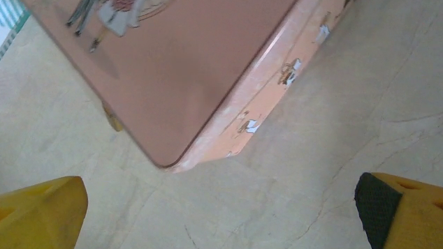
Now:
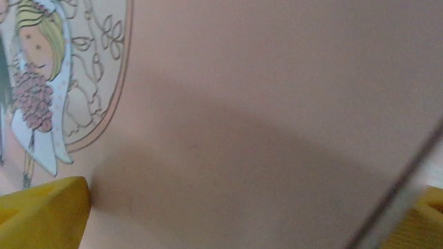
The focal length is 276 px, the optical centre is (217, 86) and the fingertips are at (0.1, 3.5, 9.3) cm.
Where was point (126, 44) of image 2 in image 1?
out of view
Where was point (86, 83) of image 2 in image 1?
out of view
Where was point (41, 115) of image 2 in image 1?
[126, 2]
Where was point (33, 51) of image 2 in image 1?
out of view
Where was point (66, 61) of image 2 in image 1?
out of view
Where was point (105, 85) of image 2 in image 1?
out of view
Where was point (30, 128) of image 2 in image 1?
[114, 10]
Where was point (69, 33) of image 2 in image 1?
out of view
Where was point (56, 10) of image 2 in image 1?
out of view
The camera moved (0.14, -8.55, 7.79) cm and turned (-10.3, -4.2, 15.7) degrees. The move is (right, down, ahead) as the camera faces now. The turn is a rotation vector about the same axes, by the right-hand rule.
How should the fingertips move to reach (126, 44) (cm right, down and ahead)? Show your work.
Same point in image 1: out of view, so can't triangulate
Estimated depth ≈ 7.4 cm
Right of the camera = (x - centre x) × depth / focal length = (126 - 217) × 7.4 / 276 = -2.4 cm
Down from the camera = (y - centre y) × depth / focal length = (44 - 86) × 7.4 / 276 = -1.1 cm
From the fingertips = (right, down, depth) - fingertips = (-2.4, -1.1, 7.4) - (0.1, 3.5, 9.3) = (-2.5, -4.6, -1.9) cm
Would the fingertips close on that exact spot? no
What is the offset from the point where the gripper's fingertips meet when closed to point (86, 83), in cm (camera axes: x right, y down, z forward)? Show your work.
Same point in image 1: out of view, so can't triangulate
Estimated depth ≈ 8.5 cm
Right of the camera = (x - centre x) × depth / focal length = (86 - 217) × 8.5 / 276 = -4.0 cm
Down from the camera = (y - centre y) × depth / focal length = (83 - 86) × 8.5 / 276 = -0.1 cm
From the fingertips = (right, down, depth) - fingertips = (-4.0, -0.1, 8.5) - (0.1, 3.5, 9.3) = (-4.1, -3.6, -0.8) cm
Would the fingertips close on that exact spot? no
